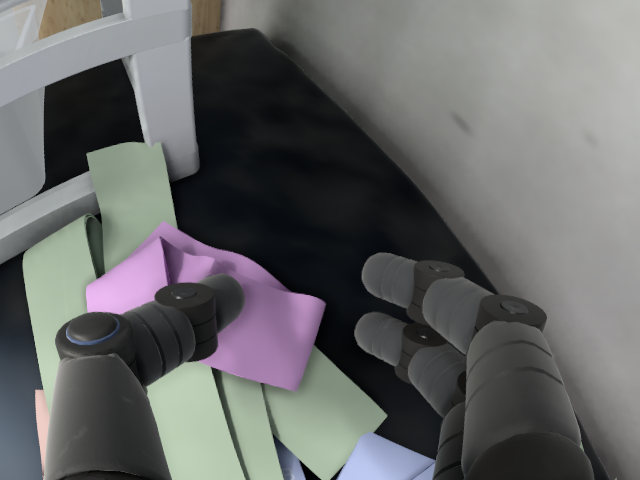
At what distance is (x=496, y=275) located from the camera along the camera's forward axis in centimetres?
25.3

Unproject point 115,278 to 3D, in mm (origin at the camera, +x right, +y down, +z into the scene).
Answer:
(-106, 20, 147)

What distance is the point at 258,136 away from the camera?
256 millimetres

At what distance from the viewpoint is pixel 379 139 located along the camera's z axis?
319mm

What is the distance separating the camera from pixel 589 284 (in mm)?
176

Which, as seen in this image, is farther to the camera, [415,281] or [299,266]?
[299,266]

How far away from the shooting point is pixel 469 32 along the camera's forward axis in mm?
187

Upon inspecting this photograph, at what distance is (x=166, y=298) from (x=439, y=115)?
0.785ft

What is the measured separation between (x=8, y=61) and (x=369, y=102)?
30.0cm

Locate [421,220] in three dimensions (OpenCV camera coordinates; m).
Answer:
(0.077, -0.015, 0.242)

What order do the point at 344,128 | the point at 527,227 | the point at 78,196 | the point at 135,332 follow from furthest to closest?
the point at 344,128 → the point at 527,227 → the point at 78,196 → the point at 135,332

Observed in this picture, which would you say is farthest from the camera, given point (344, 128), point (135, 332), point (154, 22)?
point (344, 128)

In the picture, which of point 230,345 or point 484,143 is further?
point 484,143

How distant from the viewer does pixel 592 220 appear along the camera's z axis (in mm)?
163

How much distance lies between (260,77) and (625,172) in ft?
1.070

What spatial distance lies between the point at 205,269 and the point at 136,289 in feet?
0.126

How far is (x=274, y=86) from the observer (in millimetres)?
303

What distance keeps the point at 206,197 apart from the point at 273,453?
163mm

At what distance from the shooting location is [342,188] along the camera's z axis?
24.2cm

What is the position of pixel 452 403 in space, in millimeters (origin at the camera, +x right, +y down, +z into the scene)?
(46, 57, 99)

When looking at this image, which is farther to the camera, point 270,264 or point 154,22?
point 270,264

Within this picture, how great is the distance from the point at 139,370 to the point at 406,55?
11.27 inches

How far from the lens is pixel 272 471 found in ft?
0.407
